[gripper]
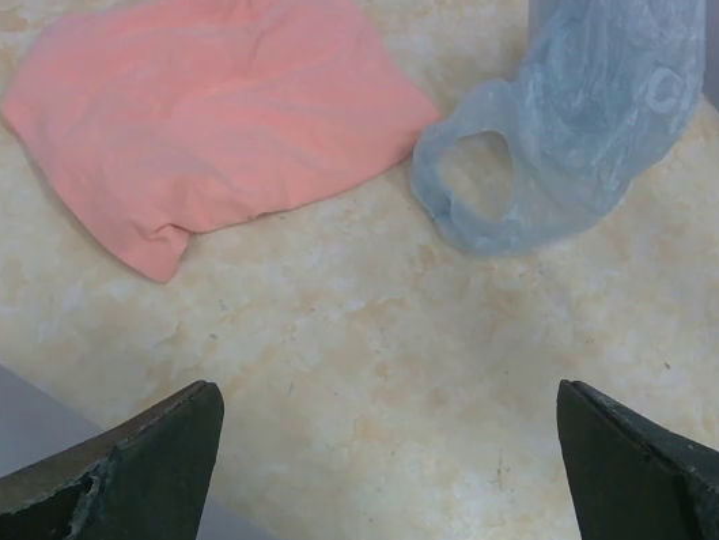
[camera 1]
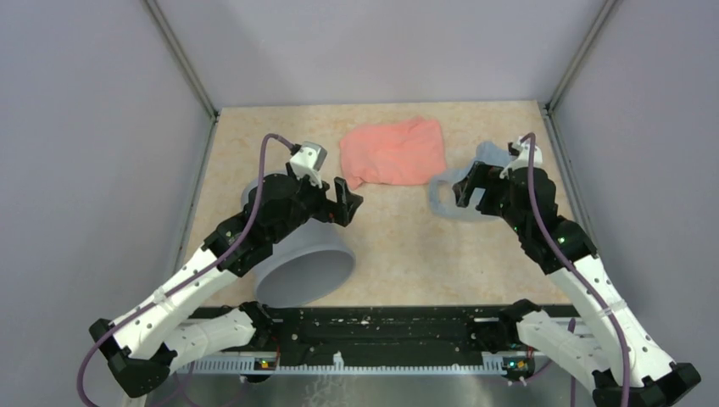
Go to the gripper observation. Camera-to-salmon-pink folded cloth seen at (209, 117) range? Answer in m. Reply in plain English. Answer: Around 0.485 m.
